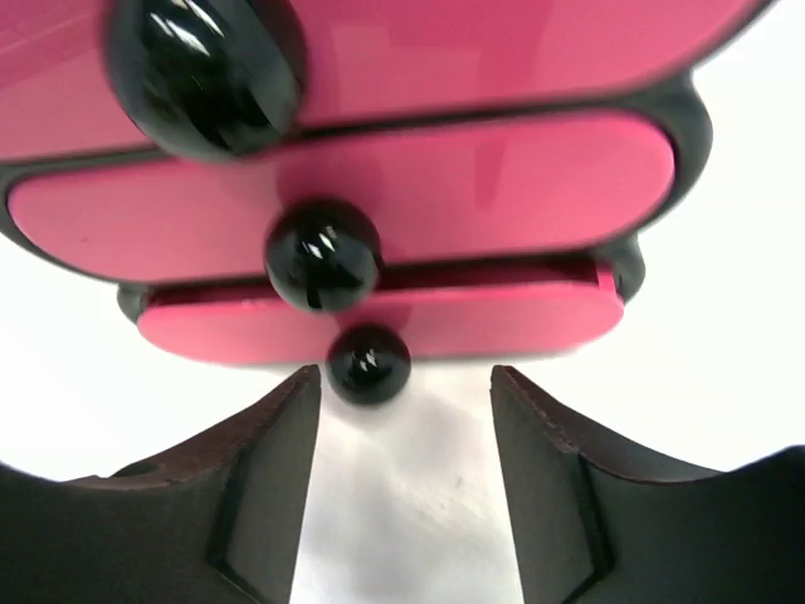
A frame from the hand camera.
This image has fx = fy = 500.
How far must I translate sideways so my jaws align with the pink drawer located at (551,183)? The left/right gap between the gripper fingers and the pink drawer located at (551,183) measures 3.7 cm right.
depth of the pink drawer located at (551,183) The pink drawer located at (551,183) sits 12.0 cm from the camera.
